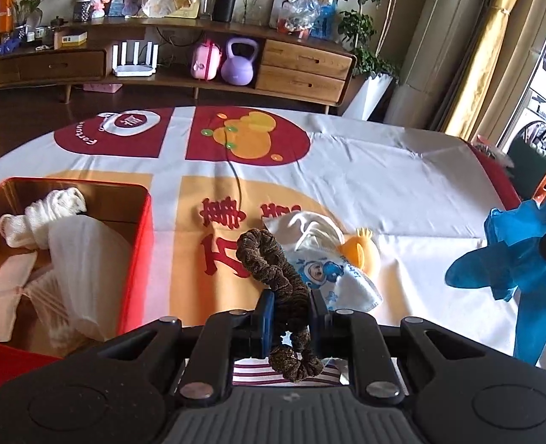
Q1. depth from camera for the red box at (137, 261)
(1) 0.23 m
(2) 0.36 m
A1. 1

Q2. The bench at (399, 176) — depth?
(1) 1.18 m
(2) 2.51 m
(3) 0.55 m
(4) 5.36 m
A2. 3

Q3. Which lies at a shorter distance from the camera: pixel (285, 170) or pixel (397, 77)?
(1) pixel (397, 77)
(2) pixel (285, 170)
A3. 2

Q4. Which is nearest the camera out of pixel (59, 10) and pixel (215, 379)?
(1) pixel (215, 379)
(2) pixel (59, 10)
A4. 1

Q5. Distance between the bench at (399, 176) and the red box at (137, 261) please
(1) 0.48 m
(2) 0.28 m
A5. 1

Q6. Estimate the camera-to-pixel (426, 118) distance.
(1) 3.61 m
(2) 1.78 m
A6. 2

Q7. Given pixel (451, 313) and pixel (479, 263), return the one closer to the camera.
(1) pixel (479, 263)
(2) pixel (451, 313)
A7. 1

